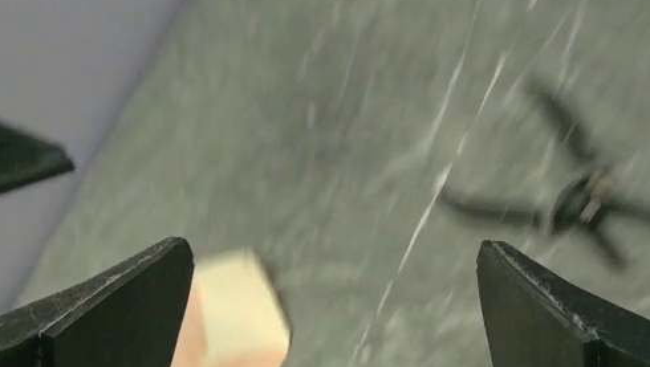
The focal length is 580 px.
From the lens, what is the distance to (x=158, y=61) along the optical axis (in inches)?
32.51

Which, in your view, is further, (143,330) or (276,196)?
(276,196)

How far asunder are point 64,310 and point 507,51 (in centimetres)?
49.3

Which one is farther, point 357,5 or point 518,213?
point 357,5

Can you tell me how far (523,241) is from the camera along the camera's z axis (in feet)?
1.487

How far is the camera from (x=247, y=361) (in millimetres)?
564

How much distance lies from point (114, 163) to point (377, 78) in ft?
1.329

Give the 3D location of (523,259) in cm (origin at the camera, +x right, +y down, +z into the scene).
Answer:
(4.3, 1.6, 12.3)

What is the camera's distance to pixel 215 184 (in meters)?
0.674

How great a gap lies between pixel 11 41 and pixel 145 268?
2.363 ft

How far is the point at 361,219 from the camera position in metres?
0.546

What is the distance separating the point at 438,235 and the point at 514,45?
0.188 meters

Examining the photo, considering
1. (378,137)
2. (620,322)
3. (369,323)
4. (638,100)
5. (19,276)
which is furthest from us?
(19,276)

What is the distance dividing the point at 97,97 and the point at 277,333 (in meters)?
0.463

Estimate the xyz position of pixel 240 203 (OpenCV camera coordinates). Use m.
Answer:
(-0.092, 0.022, 0.642)

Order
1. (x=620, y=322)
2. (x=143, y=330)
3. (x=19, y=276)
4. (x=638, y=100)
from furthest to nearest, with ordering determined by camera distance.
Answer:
1. (x=19, y=276)
2. (x=638, y=100)
3. (x=143, y=330)
4. (x=620, y=322)

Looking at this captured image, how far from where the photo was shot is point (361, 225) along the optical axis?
0.543 metres

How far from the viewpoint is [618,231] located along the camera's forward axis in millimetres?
415

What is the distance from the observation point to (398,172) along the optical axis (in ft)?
1.772

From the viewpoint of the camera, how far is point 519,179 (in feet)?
1.550

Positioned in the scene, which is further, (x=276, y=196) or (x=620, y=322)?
(x=276, y=196)

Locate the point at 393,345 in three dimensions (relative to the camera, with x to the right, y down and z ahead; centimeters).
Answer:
(5.8, 13.7, 48.5)

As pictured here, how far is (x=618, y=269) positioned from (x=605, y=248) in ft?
0.059
